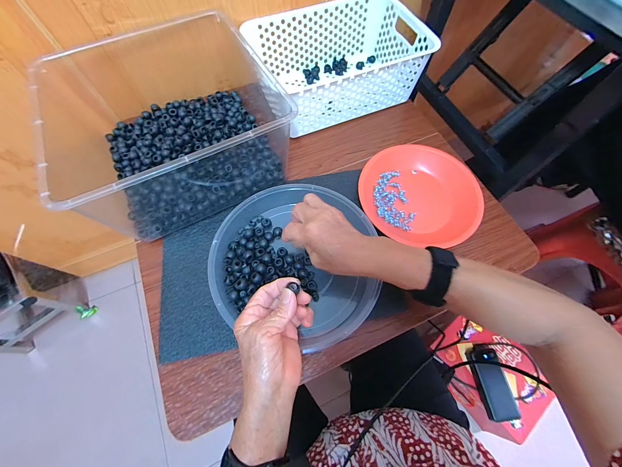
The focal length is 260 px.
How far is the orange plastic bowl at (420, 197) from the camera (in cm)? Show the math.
Edges: (358, 196), (483, 196)
True size ≈ 21.0 cm
Apparent size = 483 - 358 = 125 px
Distance = focal length × true size / apparent size = 260 × 21.0 / 125 = 43.7 cm
